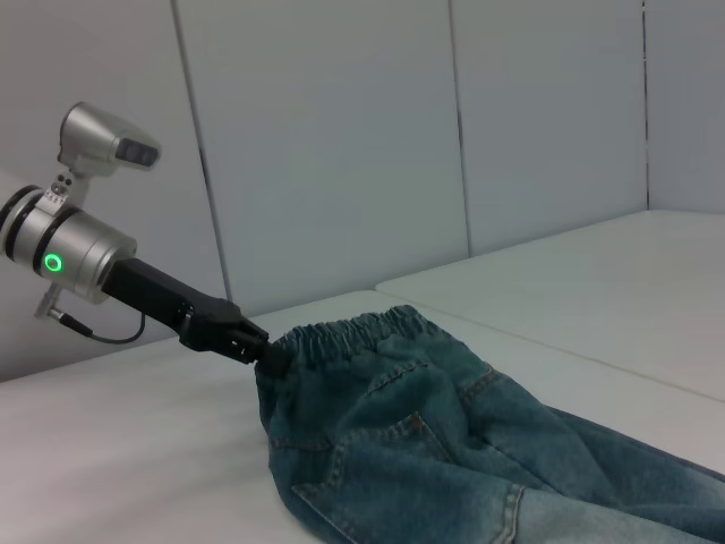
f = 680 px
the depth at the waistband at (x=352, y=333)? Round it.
55 centimetres
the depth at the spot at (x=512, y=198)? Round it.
108 centimetres
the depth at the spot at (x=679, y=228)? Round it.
108 centimetres
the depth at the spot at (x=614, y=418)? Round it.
50 centimetres
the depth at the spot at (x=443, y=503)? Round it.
40 centimetres
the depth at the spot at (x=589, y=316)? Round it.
73 centimetres
